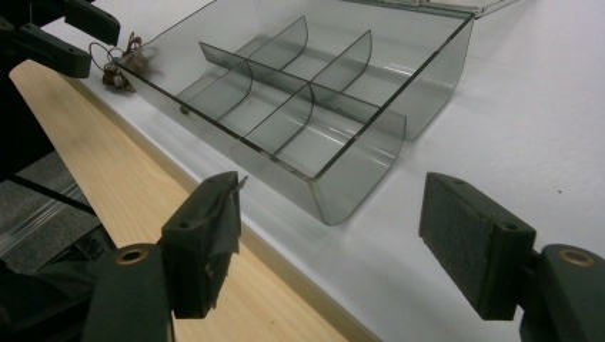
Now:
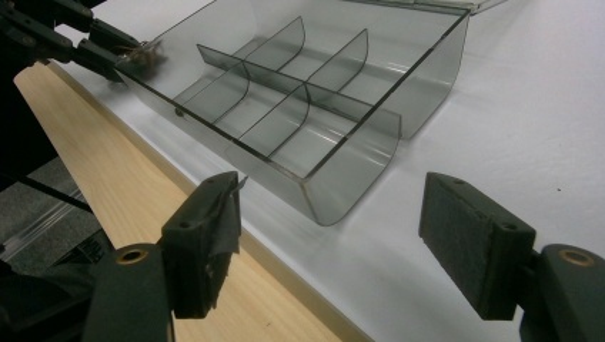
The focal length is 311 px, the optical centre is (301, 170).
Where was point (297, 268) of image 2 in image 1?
[302, 267]
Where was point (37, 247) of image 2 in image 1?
[29, 244]
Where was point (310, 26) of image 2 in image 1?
[313, 26]
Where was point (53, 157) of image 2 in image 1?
[47, 152]
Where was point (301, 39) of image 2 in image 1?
[304, 38]
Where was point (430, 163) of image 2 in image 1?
[433, 164]
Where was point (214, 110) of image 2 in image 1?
[217, 108]
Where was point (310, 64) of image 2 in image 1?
[313, 64]
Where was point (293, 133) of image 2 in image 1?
[296, 132]
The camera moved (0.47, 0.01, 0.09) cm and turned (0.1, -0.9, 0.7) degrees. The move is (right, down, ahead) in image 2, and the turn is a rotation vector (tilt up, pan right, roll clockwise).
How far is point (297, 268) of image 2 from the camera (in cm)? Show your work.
Match in image 1: (302, 267)
Lens distortion: small
Without the rotation = (302, 267) rotated by (-0.1, 0.9, -0.7) degrees = (308, 268)
Disparity in x = 308 - 297 = 11 px
Pixels from centre = 308 - 301 = 7 px
Depth = (focal length * move right - pixels from centre * move ahead) / disparity = (311 * 0.47 - 7 * 0.09) / 11 = (146.17 - 0.63) / 11 = 145.54 / 11 = 13.2 cm
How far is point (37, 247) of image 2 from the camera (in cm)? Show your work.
Match in image 1: (29, 244)
Lens distortion: small
Without the rotation = (29, 244) rotated by (-0.1, 0.9, -0.7) degrees = (38, 247)
Disparity in x = 38 - 37 = 1 px, too small to triangulate
Depth by eye: about 118.0 cm
